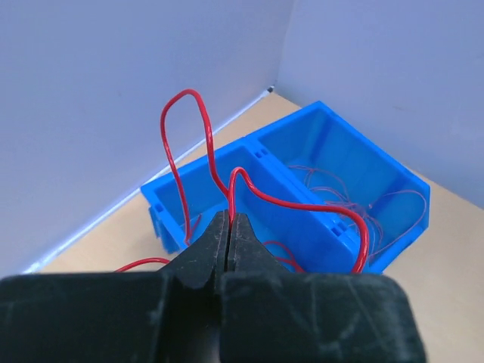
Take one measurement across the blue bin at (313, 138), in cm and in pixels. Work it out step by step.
Actual size ~ 23.9 cm
Opposite edges: (288, 115), (412, 242)
Size in the image = sqrt((412 - 288)**2 + (242 - 115)**2) = 177 px
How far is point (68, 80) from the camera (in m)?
0.275
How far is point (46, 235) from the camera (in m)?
0.371
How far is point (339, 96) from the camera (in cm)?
56.3
